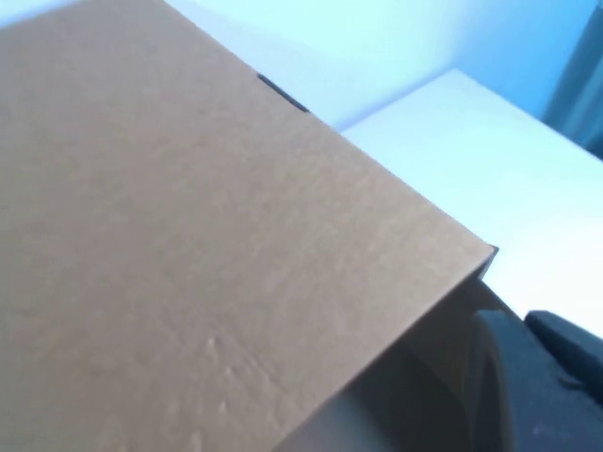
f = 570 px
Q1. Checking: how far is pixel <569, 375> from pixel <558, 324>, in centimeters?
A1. 1.8

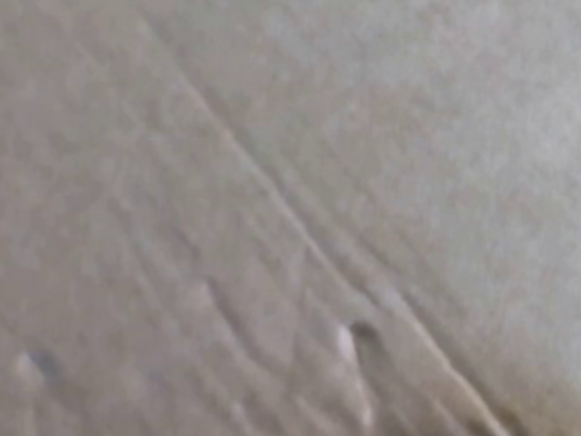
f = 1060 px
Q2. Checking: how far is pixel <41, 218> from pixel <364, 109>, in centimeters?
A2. 5.1

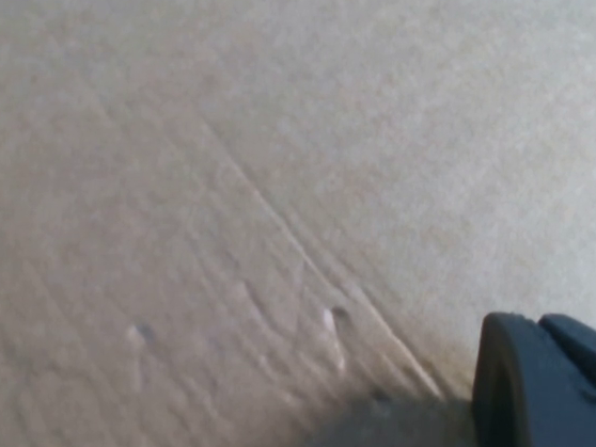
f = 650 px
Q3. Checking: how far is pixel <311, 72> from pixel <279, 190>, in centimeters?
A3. 4.1

